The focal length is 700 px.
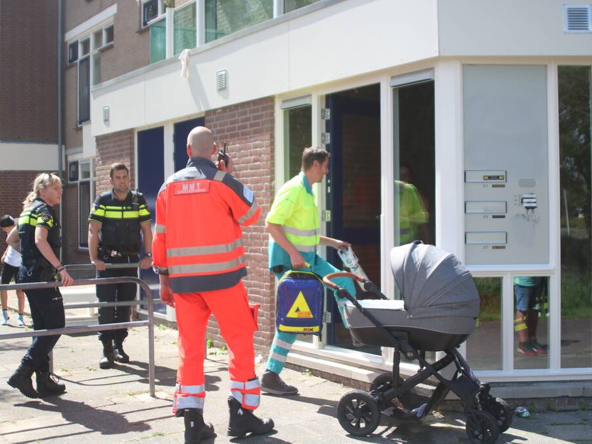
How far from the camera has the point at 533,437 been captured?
5.01 m

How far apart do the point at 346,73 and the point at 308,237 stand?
1607mm

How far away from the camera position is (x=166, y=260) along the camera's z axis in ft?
16.4

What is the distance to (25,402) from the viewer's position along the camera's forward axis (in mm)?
5966

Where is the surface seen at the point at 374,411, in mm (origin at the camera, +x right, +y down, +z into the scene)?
(553, 1335, 4897)

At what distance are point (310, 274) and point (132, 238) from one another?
98.5 inches

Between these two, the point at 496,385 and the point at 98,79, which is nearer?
the point at 496,385

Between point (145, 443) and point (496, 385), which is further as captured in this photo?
point (496, 385)

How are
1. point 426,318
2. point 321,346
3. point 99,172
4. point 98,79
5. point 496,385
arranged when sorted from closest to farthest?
point 426,318
point 496,385
point 321,346
point 99,172
point 98,79

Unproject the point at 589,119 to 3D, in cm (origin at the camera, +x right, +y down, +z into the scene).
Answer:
(248, -87, 592)

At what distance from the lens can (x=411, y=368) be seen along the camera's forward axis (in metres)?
5.93

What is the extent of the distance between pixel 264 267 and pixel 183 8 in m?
4.05

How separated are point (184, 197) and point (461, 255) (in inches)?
93.3

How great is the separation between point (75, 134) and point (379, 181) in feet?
43.0

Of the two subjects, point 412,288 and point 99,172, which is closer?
point 412,288

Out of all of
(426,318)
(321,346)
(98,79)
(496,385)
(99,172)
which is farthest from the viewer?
(98,79)

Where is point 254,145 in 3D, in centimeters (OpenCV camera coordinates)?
(-46, -84, 770)

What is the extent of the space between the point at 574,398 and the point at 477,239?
1514mm

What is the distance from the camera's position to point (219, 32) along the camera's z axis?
8623 millimetres

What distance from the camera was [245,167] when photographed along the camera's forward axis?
309 inches

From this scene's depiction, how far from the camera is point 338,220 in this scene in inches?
306

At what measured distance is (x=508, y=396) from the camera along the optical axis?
563cm

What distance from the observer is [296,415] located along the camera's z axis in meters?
5.57
